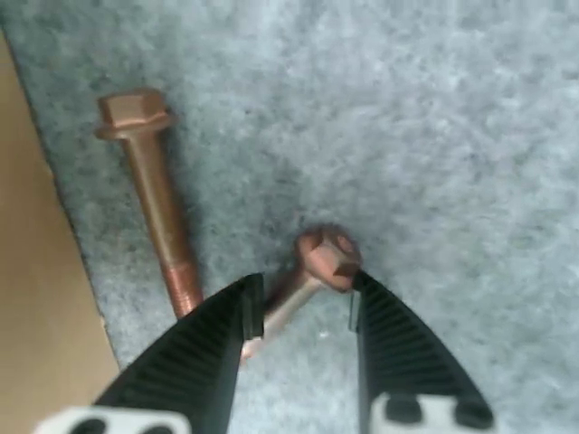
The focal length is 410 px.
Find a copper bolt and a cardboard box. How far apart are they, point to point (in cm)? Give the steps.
Copper bolt: pixel (136, 115), depth ~ 9.6 cm
Cardboard box: pixel (57, 361), depth ~ 11.4 cm
Offset in the image plane ~ 7.0 cm
Depth offset = 11.4 - 9.6 = 1.8 cm
Distance = sqrt(offset in the image plane**2 + depth offset**2) = sqrt(7.0**2 + 1.8**2) = 7.2 cm
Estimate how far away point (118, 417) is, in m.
0.069
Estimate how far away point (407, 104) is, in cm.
10.5
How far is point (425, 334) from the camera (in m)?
0.093
